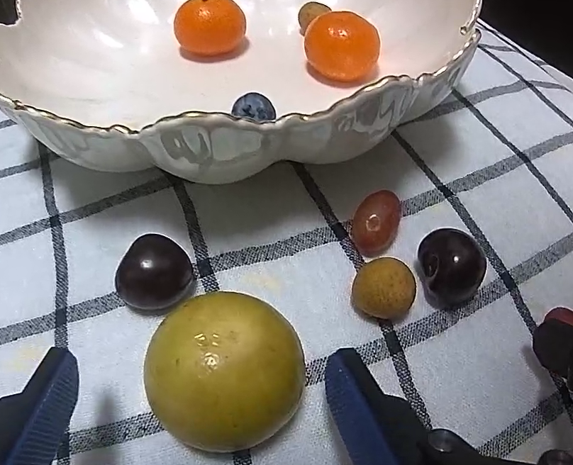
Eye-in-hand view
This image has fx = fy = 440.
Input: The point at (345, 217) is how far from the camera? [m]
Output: 0.191
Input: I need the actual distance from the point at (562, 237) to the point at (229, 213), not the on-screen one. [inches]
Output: 6.4
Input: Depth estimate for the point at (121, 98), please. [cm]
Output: 23.7
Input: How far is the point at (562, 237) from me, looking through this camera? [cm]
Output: 18.3
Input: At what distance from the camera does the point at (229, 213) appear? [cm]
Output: 19.1
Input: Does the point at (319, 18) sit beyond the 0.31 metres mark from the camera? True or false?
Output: False
